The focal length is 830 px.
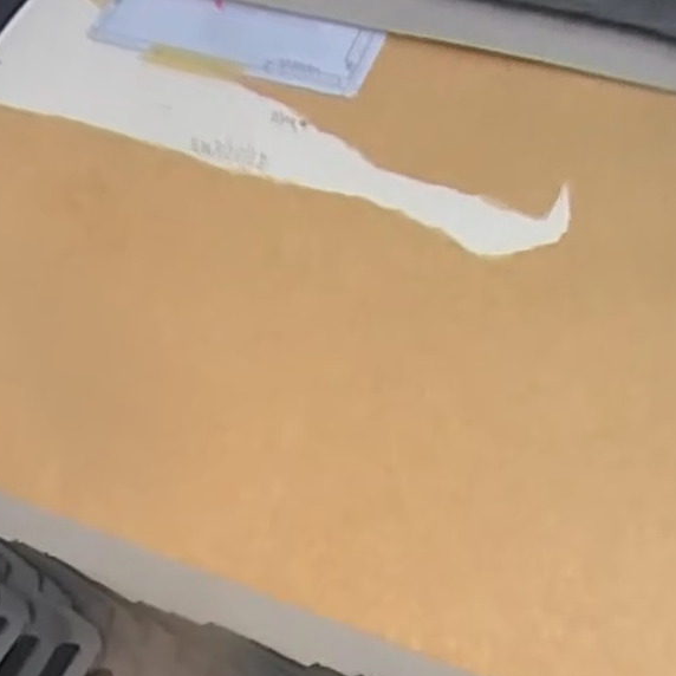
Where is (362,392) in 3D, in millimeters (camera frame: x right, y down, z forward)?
(13, 28, 424)

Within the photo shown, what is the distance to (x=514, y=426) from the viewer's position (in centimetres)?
41.0

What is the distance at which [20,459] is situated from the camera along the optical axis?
1.366ft

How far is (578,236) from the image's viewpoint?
1.536 feet

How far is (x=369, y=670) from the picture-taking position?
34.8cm

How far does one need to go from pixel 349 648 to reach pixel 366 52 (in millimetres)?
381

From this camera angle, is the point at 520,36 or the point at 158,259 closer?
the point at 158,259

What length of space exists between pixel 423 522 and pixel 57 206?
28.0cm

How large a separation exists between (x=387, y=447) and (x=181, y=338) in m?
0.125

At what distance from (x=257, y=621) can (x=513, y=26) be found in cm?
41.1

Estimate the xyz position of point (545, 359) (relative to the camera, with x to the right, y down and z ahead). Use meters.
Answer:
(0.108, 0.012, 0.429)

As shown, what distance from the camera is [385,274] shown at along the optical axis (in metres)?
0.458

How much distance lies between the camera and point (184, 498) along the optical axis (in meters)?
0.400

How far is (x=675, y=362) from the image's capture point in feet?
1.407

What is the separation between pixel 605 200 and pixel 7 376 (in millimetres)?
344

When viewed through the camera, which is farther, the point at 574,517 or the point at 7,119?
the point at 7,119

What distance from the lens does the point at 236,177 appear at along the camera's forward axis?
50.0 centimetres

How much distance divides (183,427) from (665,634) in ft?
0.808

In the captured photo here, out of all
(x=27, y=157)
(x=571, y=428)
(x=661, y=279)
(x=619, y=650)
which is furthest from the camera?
(x=27, y=157)

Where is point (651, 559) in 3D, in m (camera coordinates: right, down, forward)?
(0.144, 0.102, 0.370)

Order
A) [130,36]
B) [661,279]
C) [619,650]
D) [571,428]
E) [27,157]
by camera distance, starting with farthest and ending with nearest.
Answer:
[130,36] > [27,157] > [661,279] > [571,428] > [619,650]

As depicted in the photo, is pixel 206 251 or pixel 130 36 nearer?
pixel 206 251

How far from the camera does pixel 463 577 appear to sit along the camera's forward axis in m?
0.370
